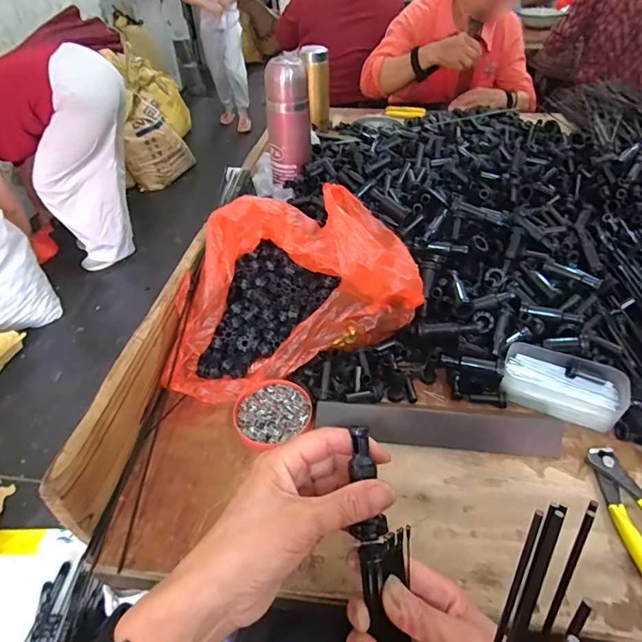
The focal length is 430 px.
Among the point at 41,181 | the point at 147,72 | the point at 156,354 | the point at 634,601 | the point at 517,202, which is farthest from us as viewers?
the point at 147,72

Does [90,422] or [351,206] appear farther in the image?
[351,206]

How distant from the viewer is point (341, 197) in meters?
0.487

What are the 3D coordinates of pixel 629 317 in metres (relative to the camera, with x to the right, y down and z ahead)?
(0.368, -0.004, 0.519)

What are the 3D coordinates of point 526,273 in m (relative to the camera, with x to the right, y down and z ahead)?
(0.258, -0.060, 0.546)

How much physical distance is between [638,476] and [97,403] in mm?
503

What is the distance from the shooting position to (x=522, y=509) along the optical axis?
1.287ft

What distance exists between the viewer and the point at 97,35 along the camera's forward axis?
7.142 ft

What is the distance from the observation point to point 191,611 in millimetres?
227

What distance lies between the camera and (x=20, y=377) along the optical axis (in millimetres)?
1630

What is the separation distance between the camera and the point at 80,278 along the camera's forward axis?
6.543 feet

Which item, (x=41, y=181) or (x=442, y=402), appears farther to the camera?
(x=41, y=181)

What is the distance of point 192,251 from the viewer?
0.553 metres

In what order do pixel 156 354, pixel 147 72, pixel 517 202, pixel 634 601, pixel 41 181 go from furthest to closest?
pixel 147 72
pixel 41 181
pixel 517 202
pixel 156 354
pixel 634 601

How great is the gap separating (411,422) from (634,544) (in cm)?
20.4

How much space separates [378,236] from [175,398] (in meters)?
0.291

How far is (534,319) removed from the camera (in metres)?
0.494

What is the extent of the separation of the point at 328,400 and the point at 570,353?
0.898ft

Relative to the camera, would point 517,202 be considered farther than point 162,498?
Yes

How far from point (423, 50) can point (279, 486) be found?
1229mm

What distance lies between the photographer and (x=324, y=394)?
1.506 feet

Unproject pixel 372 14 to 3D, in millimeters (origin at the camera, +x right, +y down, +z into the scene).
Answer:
(196, -1159, 1642)

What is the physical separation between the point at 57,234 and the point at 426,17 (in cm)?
200.3
